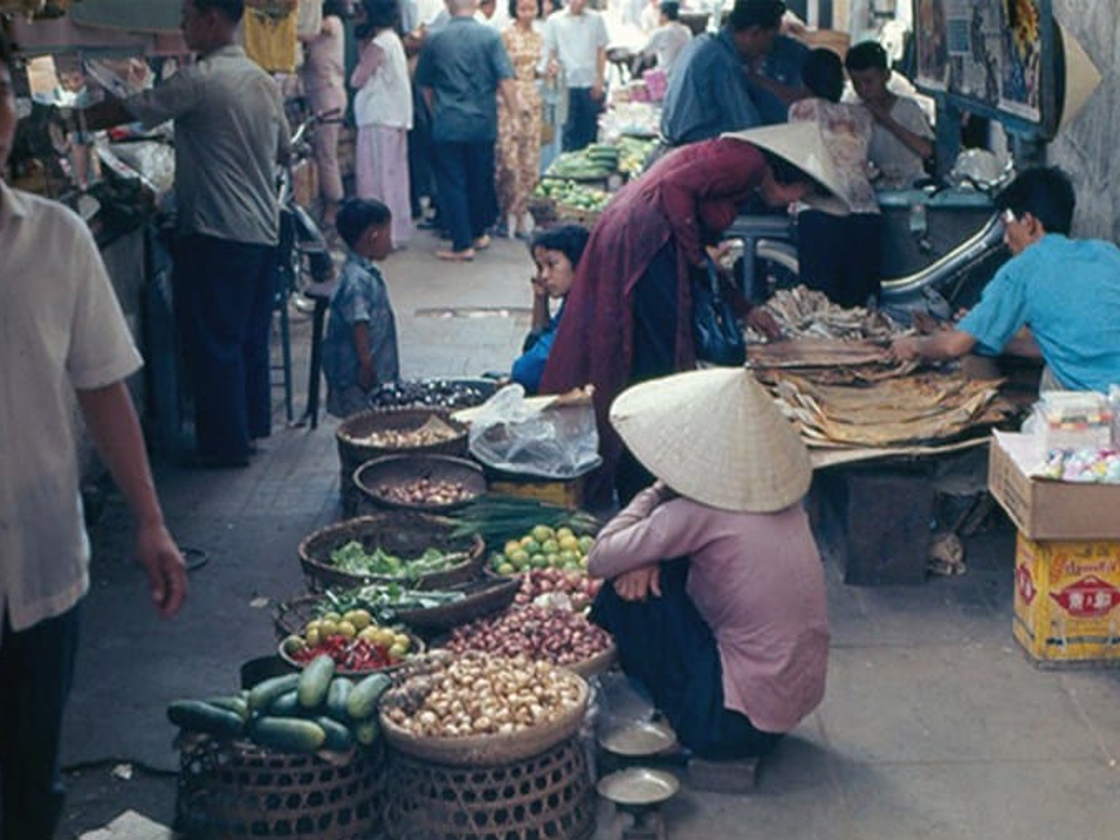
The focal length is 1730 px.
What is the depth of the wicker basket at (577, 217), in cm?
1230.5
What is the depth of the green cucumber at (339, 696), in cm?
473.0
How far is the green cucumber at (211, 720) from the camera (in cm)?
461.3
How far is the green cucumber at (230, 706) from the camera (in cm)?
469.1
